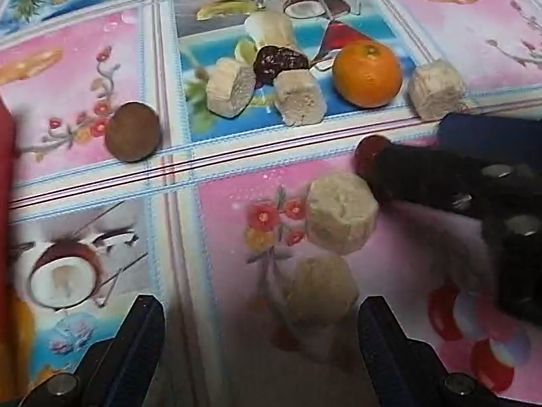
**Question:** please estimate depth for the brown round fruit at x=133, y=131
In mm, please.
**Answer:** 162

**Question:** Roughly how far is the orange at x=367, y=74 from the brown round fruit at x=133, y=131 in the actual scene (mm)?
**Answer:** 102

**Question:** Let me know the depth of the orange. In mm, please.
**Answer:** 168

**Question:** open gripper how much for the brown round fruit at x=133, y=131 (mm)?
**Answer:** 25

